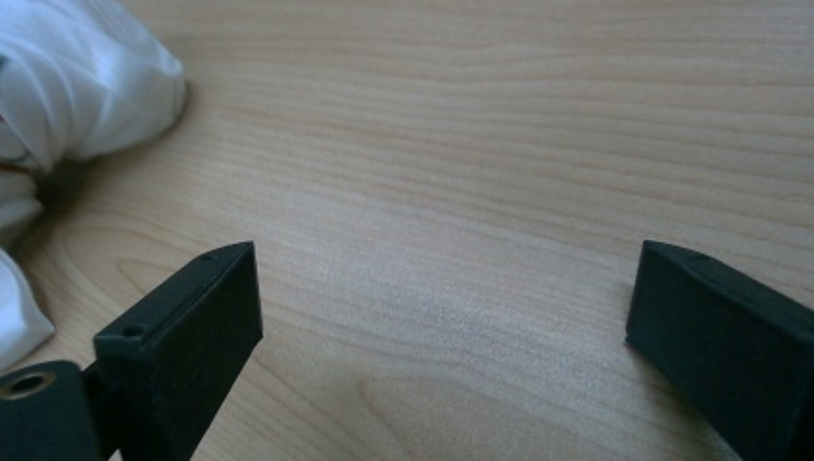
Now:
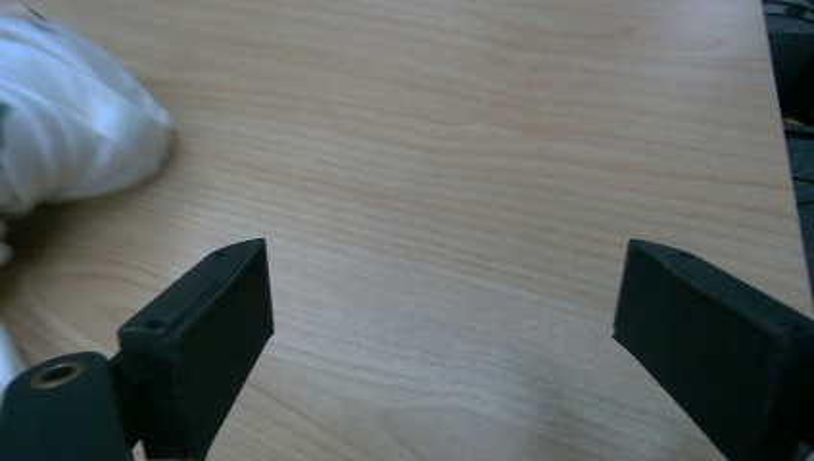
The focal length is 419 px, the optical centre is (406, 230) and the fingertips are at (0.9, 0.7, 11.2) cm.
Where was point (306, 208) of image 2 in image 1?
[307, 153]
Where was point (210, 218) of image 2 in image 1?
[215, 169]
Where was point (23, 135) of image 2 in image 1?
[19, 86]
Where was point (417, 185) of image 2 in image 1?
[429, 121]
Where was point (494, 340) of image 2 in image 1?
[500, 301]
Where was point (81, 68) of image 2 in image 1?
[82, 19]
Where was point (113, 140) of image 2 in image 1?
[113, 91]
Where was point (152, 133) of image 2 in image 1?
[155, 82]
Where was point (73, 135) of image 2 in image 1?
[72, 86]
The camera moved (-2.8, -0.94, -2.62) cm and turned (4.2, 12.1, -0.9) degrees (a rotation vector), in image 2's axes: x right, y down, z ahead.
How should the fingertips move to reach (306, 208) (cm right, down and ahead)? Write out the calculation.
Same point in image 1: (307, 153)
Lens distortion: small
Corrected for the turn = (307, 153) rotated by (-4.2, -12.1, 0.9) degrees = (210, 177)
Parallax in x = 210 - 306 = -96 px
Pixels from centre = 210 - 406 = -196 px
Depth = (focal length * move right - pixels from centre * move ahead) / parallax = (419 * (-2.8) - (-196) * (-2.62)) / (-96) = (-1173.2 - 513.52) / (-96) = -1686.72 / (-96) = 17.6 cm
Right of the camera = (x - centre x) * depth / focal length = (306 - 406) * 17.6 / 419 = -4.2 cm
Down from the camera = (y - centre y) * depth / focal length = (208 - 230) * 17.6 / 419 = -0.9 cm
Offset = (right, down, depth) - fingertips = (-4.2, -0.9, 17.6) - (0.9, 0.7, 11.2) = (-5.1, -1.6, 6.4) cm
Between the fingers? no
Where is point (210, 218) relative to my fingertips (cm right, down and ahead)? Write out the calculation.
Same point in image 1: (215, 169)
Lens distortion: small
Corrected for the turn = (215, 169) rotated by (-4.2, -12.1, 0.9) degrees = (98, 190)
Parallax in x = 98 - 210 = -112 px
Pixels from centre = 98 - 406 = -308 px
Depth = (focal length * move right - pixels from centre * move ahead) / parallax = (419 * (-2.8) - (-308) * (-2.62)) / (-112) = (-1173.2 - 806.96) / (-112) = -1980.16 / (-112) = 17.7 cm
Right of the camera = (x - centre x) * depth / focal length = (210 - 406) * 17.7 / 419 = -8.3 cm
Down from the camera = (y - centre y) * depth / focal length = (218 - 230) * 17.7 / 419 = -0.5 cm
Offset = (right, down, depth) - fingertips = (-8.3, -0.5, 17.7) - (0.9, 0.7, 11.2) = (-9.2, -1.2, 6.5) cm
Between the fingers? no
